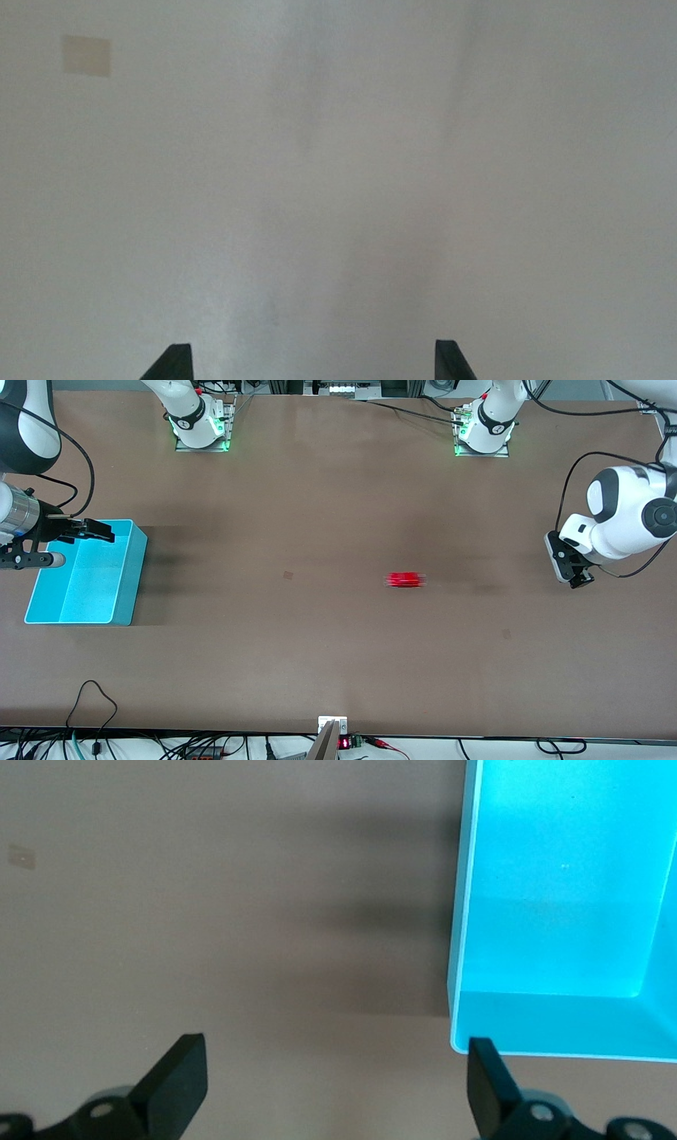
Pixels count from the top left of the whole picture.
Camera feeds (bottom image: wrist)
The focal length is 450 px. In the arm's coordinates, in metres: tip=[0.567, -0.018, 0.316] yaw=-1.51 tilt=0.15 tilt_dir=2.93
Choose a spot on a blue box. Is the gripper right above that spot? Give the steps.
Blue box: pixel (461, 954)
Where the gripper would land: (369, 865)
Offset right in the picture ~ 0.083 m
Offset up in the picture ~ -0.061 m
Picture right, in the arm's axes = (cos(yaw), sin(yaw)) = (cos(-1.51), sin(-1.51)) = (0.061, -0.998)
Picture up, in the arm's axes = (-sin(yaw), cos(yaw)) = (0.998, 0.061)
Move = offset right * picture right + offset up * picture up = 0.083 * (0.061, -0.998) + (-0.061) * (0.998, 0.061) = (-0.056, -0.087) m
Goal = tip + move = (0.567, -0.018) + (-0.056, -0.087) = (0.511, -0.105) m
Distance to move = sqrt((-0.056)**2 + (-0.087)**2) = 0.103 m
Lined up (within 0.02 m)? 0.103 >= 0.02, so no
